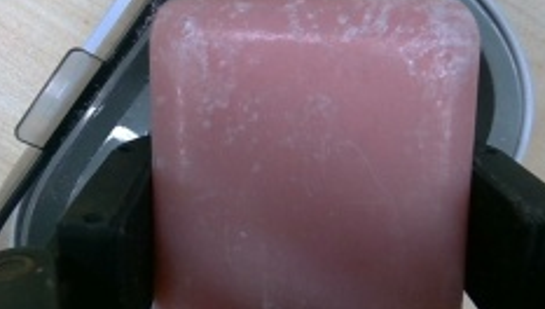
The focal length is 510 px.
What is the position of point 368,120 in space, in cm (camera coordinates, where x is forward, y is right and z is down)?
(7.5, 1.4, -0.5)

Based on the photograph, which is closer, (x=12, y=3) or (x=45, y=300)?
(x=45, y=300)

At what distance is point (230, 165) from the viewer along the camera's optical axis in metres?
0.08

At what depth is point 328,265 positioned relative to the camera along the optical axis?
79 mm

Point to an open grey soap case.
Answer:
[115,94]

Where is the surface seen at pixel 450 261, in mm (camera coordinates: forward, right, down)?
(80, 27, 16)

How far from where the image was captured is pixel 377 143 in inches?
2.98

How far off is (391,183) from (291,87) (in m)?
0.02

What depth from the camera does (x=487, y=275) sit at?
81 mm

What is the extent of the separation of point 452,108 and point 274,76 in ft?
0.09

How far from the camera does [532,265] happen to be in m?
0.07

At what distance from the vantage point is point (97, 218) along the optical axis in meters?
0.07

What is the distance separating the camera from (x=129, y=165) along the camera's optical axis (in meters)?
0.09

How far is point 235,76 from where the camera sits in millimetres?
75

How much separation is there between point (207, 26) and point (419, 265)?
0.158 feet

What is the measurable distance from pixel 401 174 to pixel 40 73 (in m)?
0.12

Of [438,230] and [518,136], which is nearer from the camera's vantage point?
[438,230]
